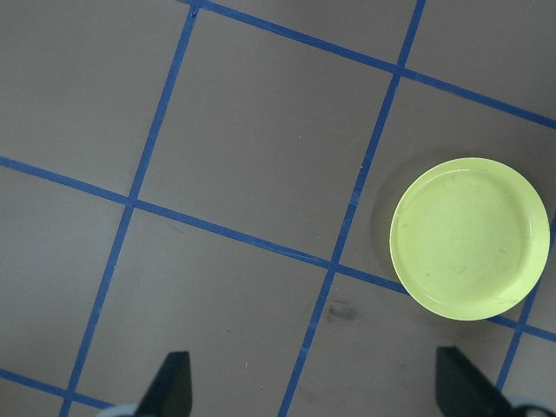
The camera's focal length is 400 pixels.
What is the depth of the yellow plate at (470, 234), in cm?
45.7
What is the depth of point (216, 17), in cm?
45.1
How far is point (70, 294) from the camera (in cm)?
46.1
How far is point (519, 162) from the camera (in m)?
0.467
